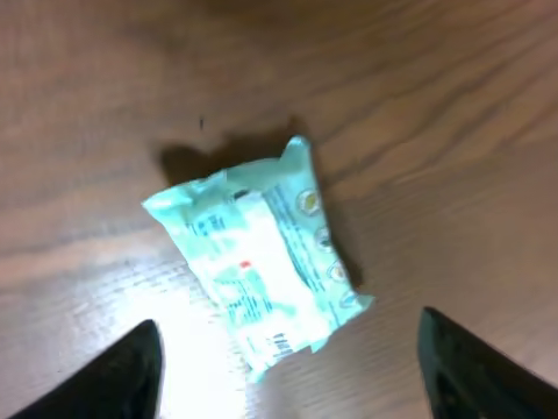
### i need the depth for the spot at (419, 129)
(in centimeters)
about 21.9 centimeters

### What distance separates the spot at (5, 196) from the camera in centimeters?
about 18.2 centimeters

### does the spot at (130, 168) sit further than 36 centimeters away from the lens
nope

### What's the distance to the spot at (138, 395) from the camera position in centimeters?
about 8.2 centimeters

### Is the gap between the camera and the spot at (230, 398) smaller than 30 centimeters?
yep

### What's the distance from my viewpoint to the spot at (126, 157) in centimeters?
about 18.9 centimeters

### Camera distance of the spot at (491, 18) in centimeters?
about 21.1 centimeters

